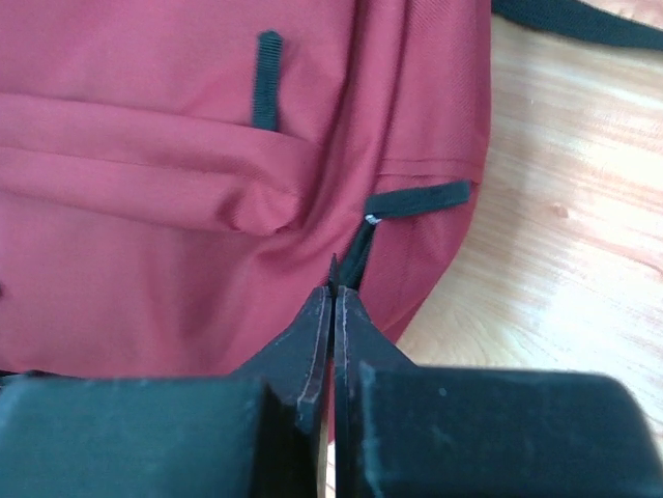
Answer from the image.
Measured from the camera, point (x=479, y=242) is 23.1 cm away.
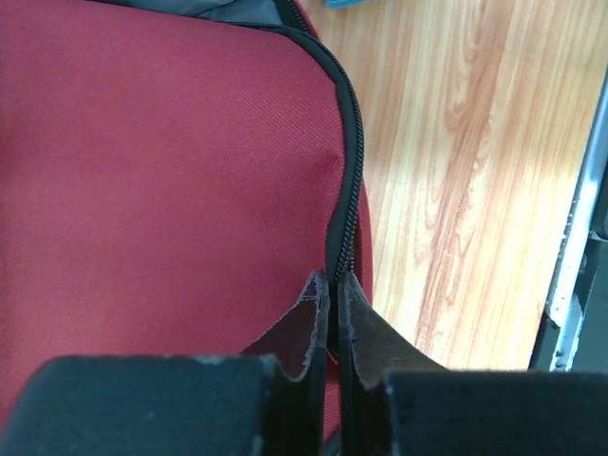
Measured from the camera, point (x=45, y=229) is 19.6 cm away.
